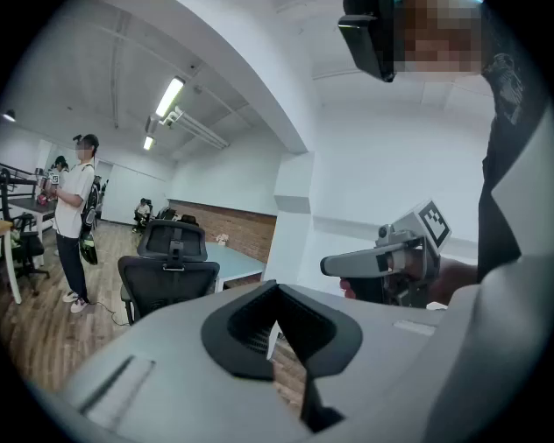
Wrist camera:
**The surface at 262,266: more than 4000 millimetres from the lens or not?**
No.

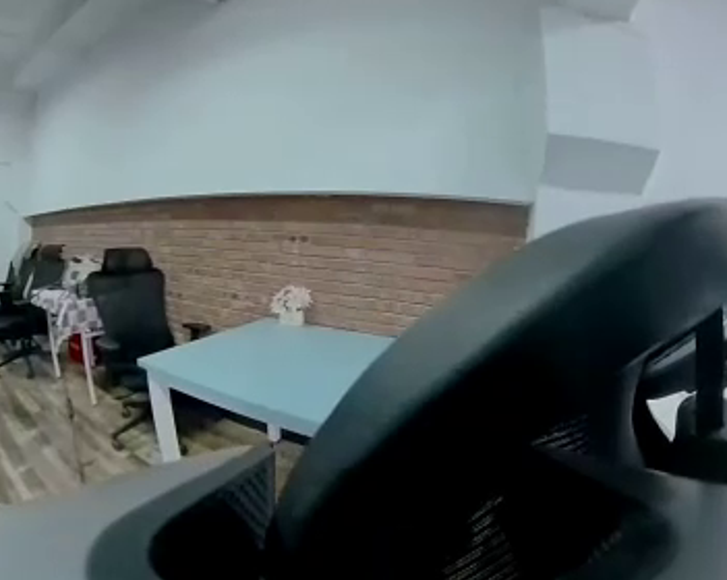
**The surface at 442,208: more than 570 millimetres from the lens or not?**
Yes.

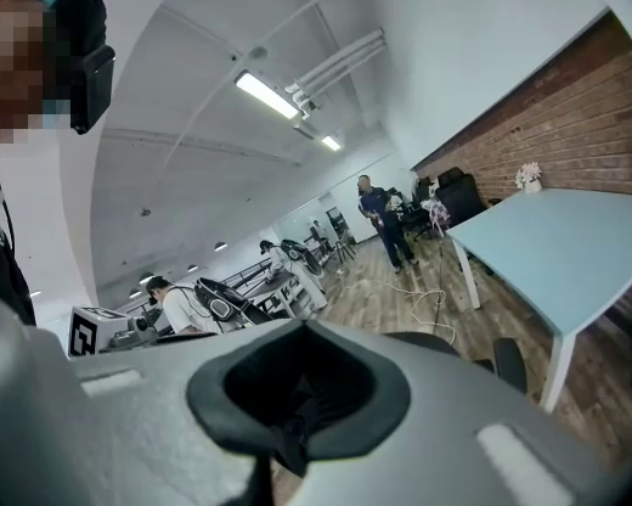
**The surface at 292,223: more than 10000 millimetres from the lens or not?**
No.

